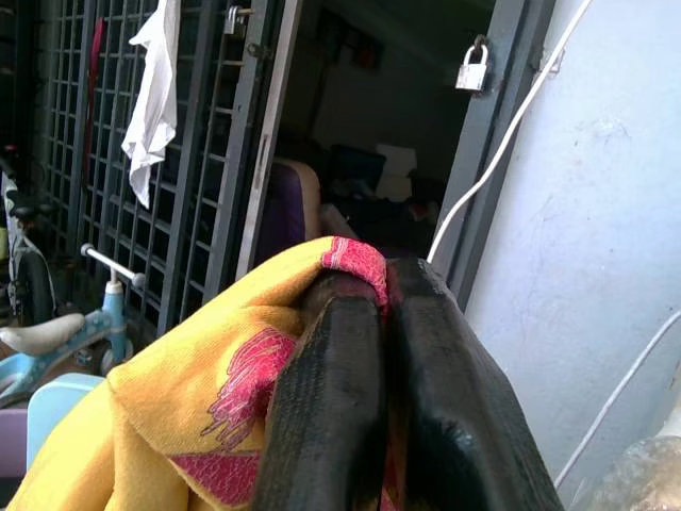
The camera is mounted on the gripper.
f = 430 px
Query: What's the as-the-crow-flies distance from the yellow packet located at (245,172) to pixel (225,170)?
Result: The camera can't see the yellow packet from here.
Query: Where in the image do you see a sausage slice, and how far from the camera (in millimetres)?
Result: I don't see any sausage slice in this image.
